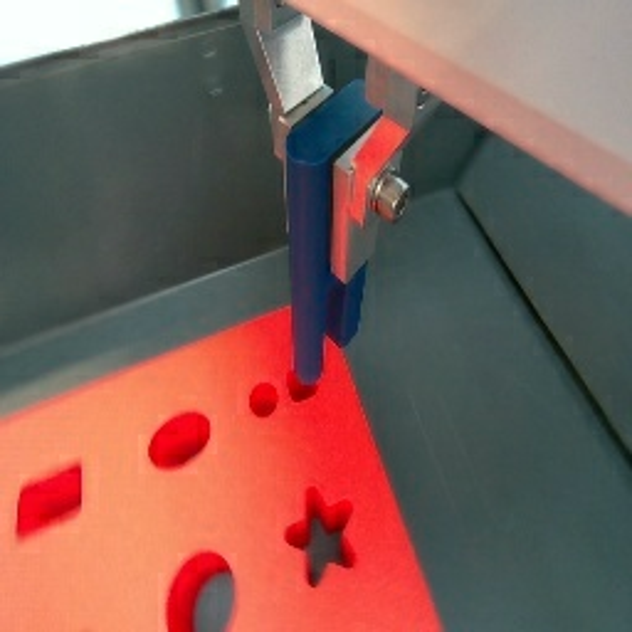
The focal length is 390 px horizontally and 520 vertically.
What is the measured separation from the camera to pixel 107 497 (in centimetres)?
21.6

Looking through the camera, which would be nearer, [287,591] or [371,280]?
[287,591]

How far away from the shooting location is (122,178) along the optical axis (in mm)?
293

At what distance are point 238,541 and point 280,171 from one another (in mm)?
222

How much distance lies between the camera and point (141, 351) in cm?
31.7

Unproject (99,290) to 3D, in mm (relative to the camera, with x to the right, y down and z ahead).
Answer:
(-178, -16, 326)

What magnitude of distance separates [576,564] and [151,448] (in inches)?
10.52

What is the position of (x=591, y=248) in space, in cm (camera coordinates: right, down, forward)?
(21.4, -3.8, 28.9)

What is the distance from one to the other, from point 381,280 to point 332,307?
174mm

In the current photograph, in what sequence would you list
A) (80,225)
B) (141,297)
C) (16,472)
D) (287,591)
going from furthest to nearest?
1. (141,297)
2. (80,225)
3. (16,472)
4. (287,591)

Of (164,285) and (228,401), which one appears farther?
(164,285)

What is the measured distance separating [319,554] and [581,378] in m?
0.218

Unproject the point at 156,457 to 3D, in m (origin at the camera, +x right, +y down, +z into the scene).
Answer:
(-0.094, 0.066, 0.236)

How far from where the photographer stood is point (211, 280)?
0.349m

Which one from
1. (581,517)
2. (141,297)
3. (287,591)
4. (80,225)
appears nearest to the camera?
(287,591)

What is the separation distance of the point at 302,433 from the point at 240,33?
214 millimetres

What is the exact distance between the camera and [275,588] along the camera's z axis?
7.61 inches

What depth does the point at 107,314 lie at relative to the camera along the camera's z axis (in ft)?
1.100

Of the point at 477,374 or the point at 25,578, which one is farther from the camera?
the point at 477,374

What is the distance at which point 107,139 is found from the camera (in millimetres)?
278

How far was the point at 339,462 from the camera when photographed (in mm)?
221

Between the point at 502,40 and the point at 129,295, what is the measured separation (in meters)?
0.332

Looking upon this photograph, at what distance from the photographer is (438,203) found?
15.08 inches
